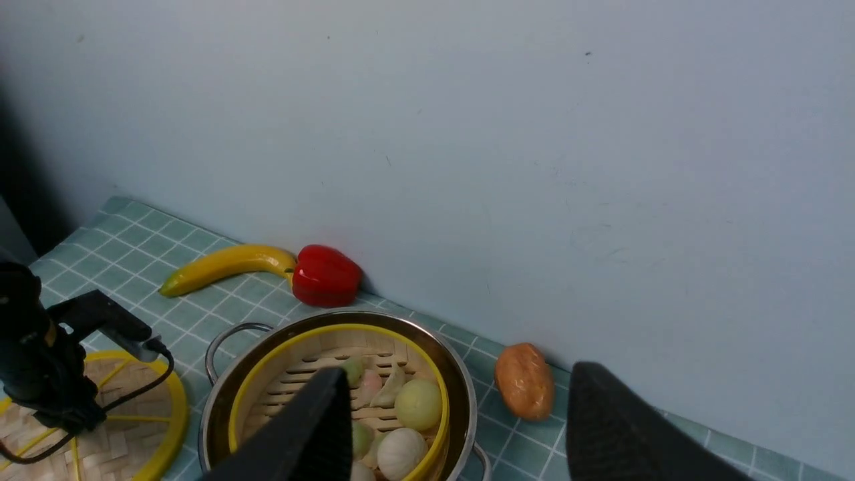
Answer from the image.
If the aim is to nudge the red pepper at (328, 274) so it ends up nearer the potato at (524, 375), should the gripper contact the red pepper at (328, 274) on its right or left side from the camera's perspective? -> Left.
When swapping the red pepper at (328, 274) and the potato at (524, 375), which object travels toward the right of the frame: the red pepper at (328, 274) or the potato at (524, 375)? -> The red pepper.
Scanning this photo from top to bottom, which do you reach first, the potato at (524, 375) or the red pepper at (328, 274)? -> The red pepper.
